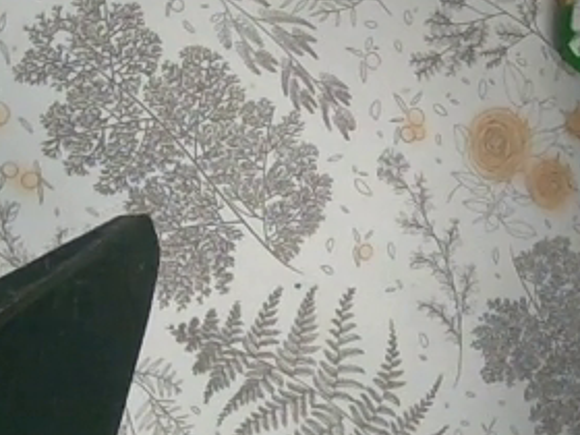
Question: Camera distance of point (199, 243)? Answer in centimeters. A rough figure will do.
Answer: 38 cm

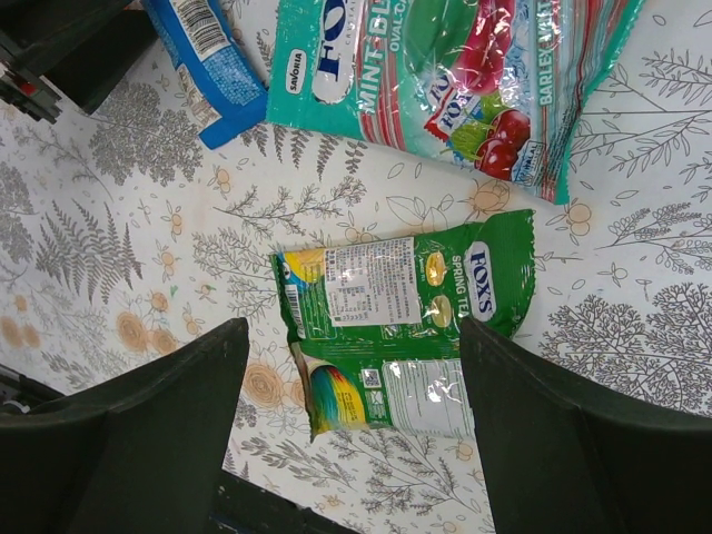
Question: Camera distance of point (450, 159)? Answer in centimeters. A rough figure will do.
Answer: 22 cm

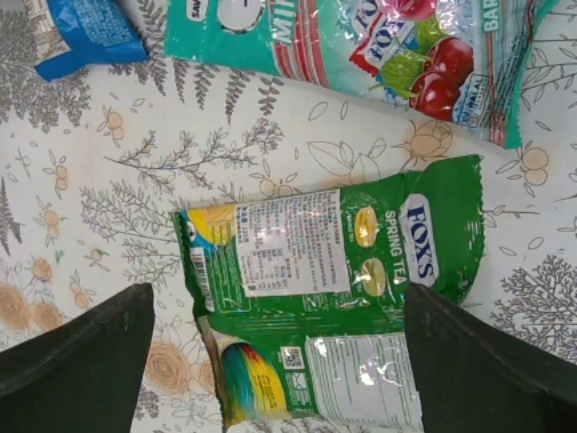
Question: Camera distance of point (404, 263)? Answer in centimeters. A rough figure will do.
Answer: 24 cm

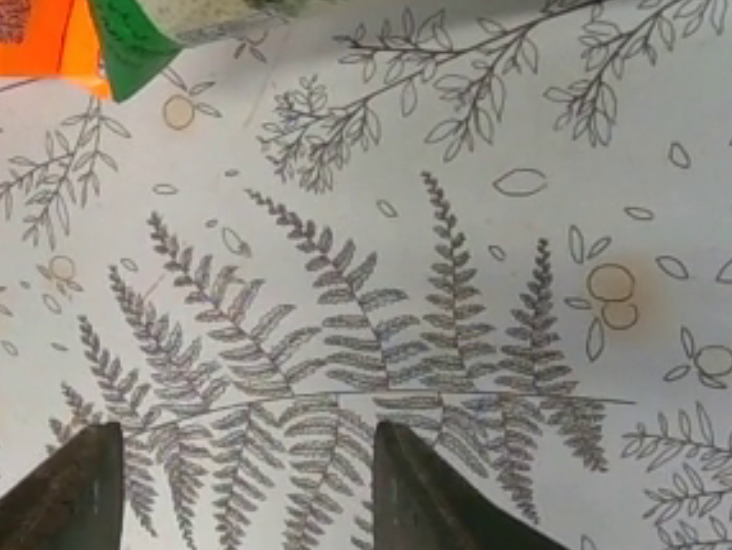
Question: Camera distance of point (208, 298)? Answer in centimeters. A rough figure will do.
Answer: 24 cm

